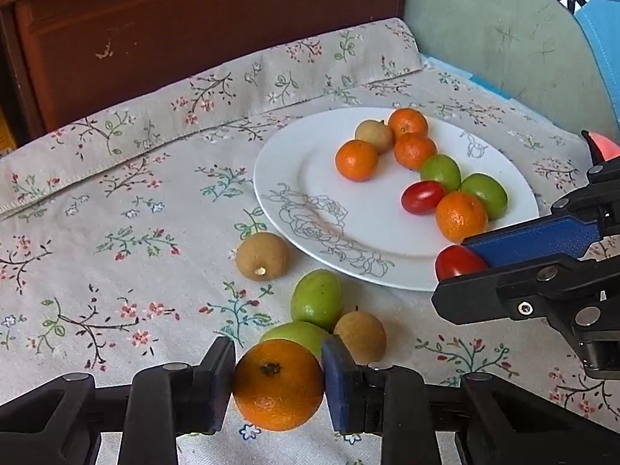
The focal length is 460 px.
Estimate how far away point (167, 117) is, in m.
0.360
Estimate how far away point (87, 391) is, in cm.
9.1
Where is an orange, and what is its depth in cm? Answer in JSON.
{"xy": [279, 387], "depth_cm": 13.7}
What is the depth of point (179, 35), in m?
0.362
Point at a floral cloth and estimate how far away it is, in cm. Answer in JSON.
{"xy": [89, 252], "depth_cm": 27.6}
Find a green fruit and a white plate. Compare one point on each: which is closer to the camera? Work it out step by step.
Green fruit: pixel (316, 299), depth ≈ 22.7 cm
White plate: pixel (353, 227), depth ≈ 29.0 cm
Comparison: 22.7 < 29.0
Answer: green fruit
